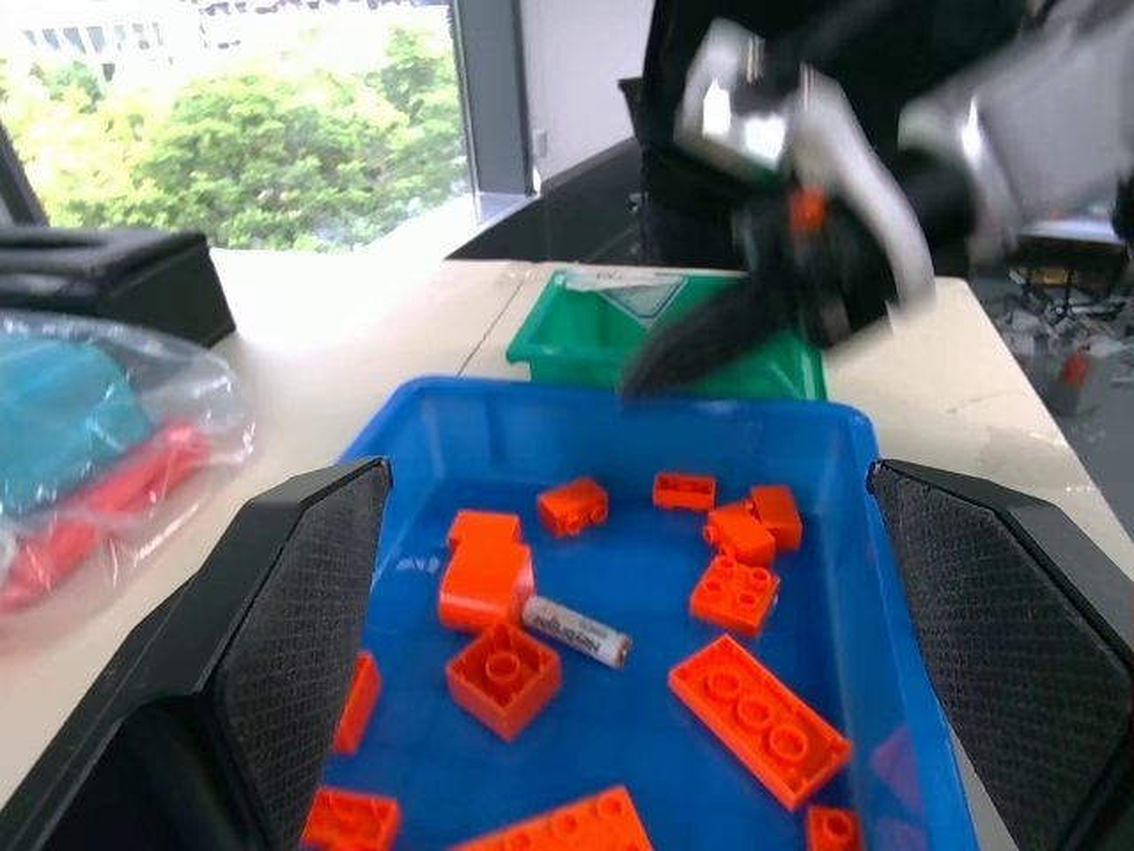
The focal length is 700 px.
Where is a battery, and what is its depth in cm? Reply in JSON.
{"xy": [576, 633], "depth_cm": 27.7}
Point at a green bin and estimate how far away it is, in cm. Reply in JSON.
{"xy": [576, 332], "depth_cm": 44.4}
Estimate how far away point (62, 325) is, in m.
0.391
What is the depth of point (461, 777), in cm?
23.3
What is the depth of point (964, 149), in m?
0.219
